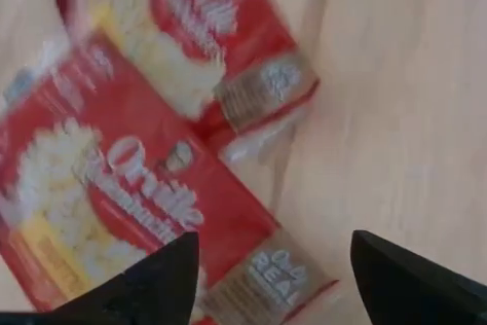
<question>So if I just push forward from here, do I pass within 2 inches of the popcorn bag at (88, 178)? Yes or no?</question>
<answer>No</answer>
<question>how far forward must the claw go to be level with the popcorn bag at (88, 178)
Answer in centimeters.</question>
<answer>4 centimeters forward.</answer>
